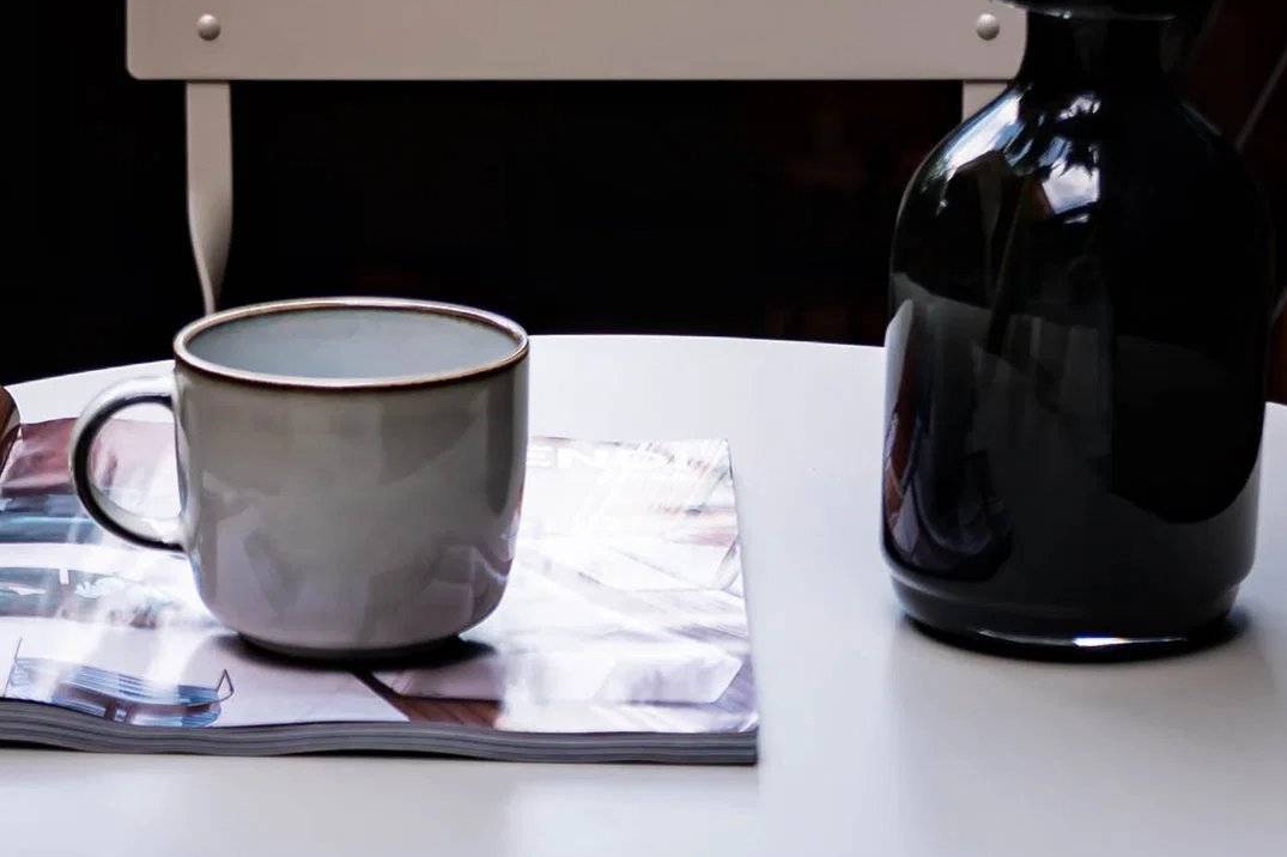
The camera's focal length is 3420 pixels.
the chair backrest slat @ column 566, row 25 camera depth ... 1.47 meters
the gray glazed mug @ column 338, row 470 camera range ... 0.95 meters
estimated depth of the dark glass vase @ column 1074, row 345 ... 0.97 meters
